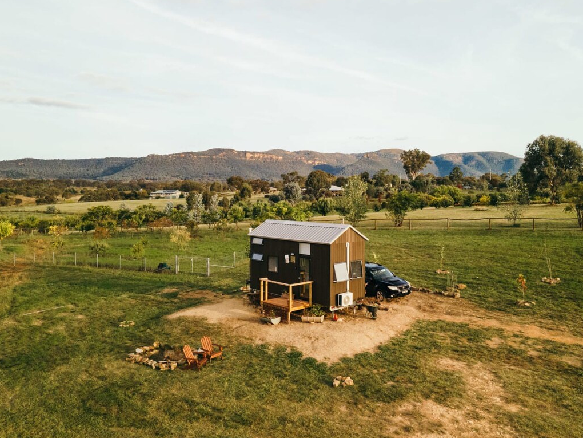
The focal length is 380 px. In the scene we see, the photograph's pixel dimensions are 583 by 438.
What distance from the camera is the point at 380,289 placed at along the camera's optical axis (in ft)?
68.4

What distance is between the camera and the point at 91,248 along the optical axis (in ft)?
116

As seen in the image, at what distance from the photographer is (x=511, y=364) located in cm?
1339

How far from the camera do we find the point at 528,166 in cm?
6943

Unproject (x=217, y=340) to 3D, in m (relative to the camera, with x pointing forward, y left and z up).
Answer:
(15.83, 3.00, -4.94)

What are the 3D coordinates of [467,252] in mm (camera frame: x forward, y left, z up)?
(30364, -14199, -2680)

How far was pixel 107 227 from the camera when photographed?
4935 centimetres

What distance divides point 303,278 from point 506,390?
9622 mm

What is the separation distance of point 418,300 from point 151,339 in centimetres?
1364

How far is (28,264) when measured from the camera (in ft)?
110

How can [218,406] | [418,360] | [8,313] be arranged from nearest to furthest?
[218,406]
[418,360]
[8,313]

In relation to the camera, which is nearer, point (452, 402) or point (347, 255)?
point (452, 402)

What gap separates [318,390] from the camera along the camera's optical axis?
465 inches

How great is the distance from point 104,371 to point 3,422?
310cm

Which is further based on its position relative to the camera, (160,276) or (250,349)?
(160,276)

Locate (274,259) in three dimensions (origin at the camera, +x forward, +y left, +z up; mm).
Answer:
(20108, 867, -2097)

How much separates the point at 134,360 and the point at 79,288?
42.0 feet

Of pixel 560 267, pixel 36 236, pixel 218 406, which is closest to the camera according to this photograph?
pixel 218 406

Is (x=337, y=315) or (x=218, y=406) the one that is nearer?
(x=218, y=406)

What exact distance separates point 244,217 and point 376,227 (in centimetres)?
2637

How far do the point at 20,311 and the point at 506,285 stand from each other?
26.8 metres

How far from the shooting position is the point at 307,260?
18656 millimetres

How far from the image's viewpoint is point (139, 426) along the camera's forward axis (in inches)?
397
